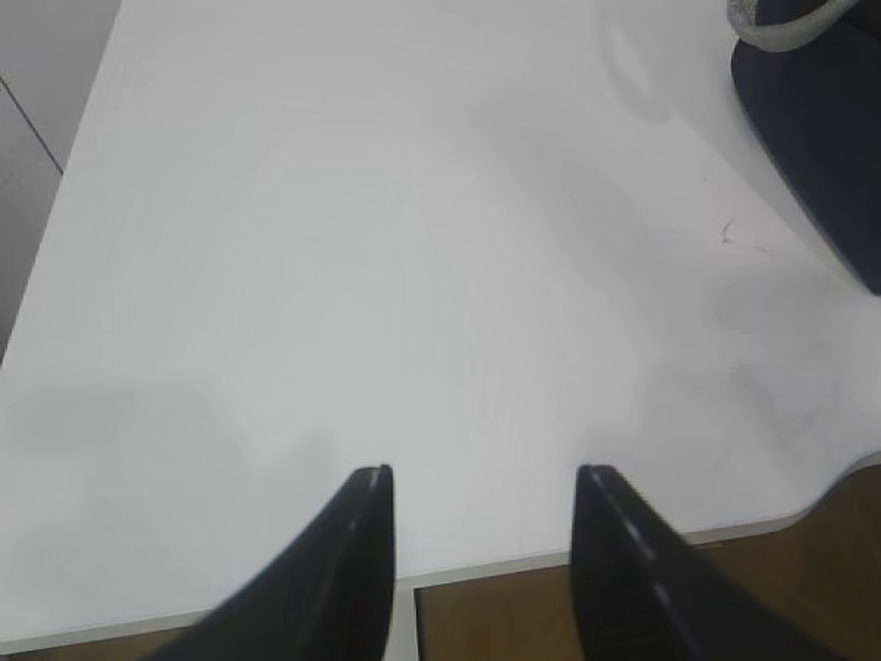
What is the distance that the fingertips are from the bag near (x=850, y=147)? Around 0.374 m.
